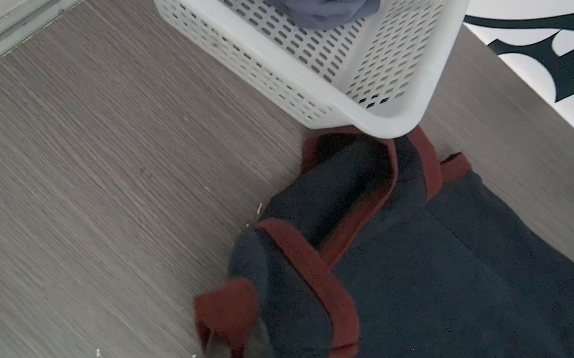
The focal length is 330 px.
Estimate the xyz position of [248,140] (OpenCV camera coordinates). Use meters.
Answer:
(-0.039, -0.036, 0.309)

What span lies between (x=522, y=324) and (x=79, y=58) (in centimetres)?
49.2

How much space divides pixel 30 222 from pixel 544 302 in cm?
50.1

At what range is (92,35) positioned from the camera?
0.270 metres

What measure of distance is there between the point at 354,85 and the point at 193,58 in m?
0.161

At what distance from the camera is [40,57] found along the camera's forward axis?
0.247m

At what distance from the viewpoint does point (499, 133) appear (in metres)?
0.455

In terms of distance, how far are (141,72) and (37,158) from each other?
11.3cm

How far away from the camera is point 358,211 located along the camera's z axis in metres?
0.299

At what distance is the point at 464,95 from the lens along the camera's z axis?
17.59 inches

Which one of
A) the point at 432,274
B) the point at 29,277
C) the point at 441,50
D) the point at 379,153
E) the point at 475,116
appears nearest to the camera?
the point at 29,277

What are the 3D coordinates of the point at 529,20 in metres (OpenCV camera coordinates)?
(0.303, -0.193, 0.473)

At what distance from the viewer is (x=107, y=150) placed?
0.834ft

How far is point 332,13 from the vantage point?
1.101 ft

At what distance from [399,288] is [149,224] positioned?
0.234 metres

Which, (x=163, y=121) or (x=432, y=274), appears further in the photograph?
(x=432, y=274)

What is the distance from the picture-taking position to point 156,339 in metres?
0.239

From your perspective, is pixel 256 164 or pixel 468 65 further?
pixel 468 65

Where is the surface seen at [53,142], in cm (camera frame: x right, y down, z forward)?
(-19.2, -2.8, 23.8)

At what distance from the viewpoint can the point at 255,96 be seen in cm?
32.3

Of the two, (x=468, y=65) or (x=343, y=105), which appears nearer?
(x=343, y=105)

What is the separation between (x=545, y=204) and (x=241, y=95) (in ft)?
1.266

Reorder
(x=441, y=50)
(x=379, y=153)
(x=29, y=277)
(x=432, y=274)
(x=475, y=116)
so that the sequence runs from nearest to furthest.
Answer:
1. (x=29, y=277)
2. (x=441, y=50)
3. (x=379, y=153)
4. (x=432, y=274)
5. (x=475, y=116)
